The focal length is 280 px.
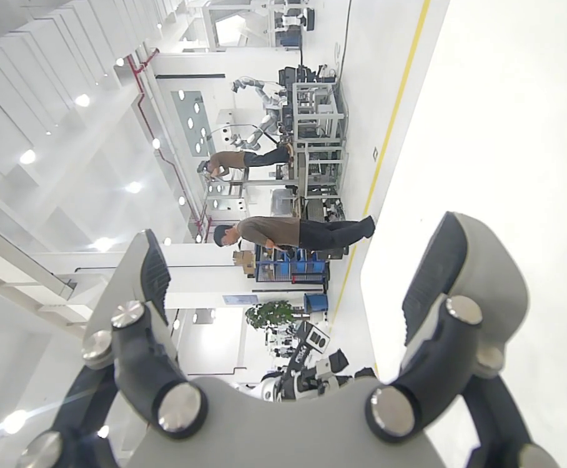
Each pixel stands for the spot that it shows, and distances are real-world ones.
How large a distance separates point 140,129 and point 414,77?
4886mm

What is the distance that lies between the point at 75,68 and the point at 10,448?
16.215 feet

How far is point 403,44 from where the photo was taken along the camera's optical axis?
2066mm

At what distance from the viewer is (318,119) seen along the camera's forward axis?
13.797 ft

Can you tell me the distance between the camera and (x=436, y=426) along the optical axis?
511 millimetres

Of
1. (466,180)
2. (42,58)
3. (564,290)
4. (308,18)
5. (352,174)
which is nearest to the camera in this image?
(564,290)

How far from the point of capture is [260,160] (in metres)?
4.385

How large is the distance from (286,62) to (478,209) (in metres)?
6.295

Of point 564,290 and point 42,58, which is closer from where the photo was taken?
point 564,290

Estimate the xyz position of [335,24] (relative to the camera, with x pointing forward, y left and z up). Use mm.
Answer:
(3983, -805, 3233)

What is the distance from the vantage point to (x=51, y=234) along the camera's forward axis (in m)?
3.836

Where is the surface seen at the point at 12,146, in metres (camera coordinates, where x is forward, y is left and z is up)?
(2.496, 2.437, 0.803)

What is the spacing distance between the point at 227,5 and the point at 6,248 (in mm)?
5574

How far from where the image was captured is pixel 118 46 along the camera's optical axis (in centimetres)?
344.8

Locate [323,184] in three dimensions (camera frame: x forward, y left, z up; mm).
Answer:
(4715, -685, 884)

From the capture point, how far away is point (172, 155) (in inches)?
233.16

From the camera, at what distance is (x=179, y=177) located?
6.338 metres

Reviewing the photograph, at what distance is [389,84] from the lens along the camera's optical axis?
2.389 m

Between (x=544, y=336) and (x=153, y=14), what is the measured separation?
5505 millimetres

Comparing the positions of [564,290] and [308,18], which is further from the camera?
[308,18]

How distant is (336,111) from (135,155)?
3.695 meters

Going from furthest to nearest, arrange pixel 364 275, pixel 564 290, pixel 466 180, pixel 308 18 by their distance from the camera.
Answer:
pixel 308 18, pixel 364 275, pixel 466 180, pixel 564 290

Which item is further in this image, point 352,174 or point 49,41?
point 352,174
